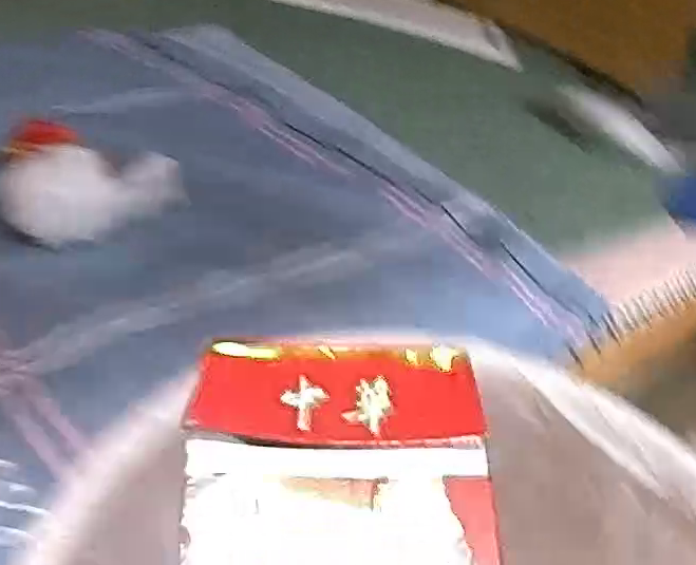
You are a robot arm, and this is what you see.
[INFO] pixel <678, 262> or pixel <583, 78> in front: Pixel <678, 262>.
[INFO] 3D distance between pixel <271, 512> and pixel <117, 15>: 96.0 centimeters.
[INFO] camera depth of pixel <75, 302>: 33.9 centimeters.
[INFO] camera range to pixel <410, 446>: 10.8 centimeters.
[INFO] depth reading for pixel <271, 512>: 9.9 centimeters.
